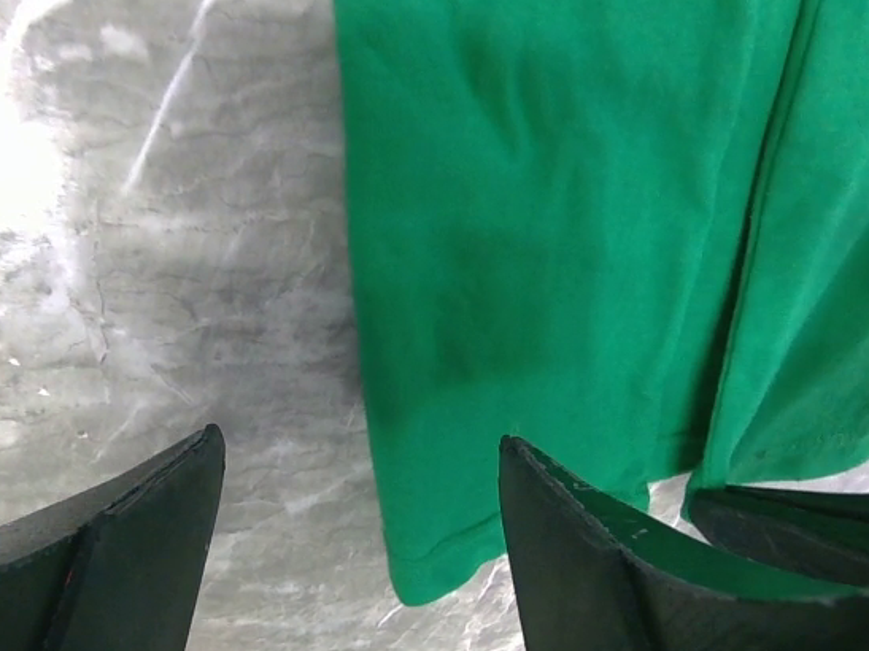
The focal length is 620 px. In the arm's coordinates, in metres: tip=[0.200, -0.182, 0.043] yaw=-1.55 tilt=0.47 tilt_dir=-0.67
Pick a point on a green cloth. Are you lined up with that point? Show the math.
Green cloth: at (620, 194)
Where the gripper would land: (325, 372)
Error right in the picture ≈ 0.083 m
Error up in the picture ≈ 0.048 m
Picture right, in the arm's axes = (cos(yaw), sin(yaw)) = (cos(-1.55), sin(-1.55)) = (0.021, -1.000)
Picture up, in the arm's axes = (-sin(yaw), cos(yaw)) = (1.000, 0.021)
Move = error right × picture right + error up × picture up = 0.083 × (0.021, -1.000) + 0.048 × (1.000, 0.021) = (0.050, -0.082) m
Goal = tip + move = (0.200, -0.182) + (0.050, -0.082) = (0.250, -0.264) m
Length of the move = √(0.050² + (-0.082)²) = 0.096 m
Lined up (within 0.02 m)? 0.096 ≥ 0.02, so no
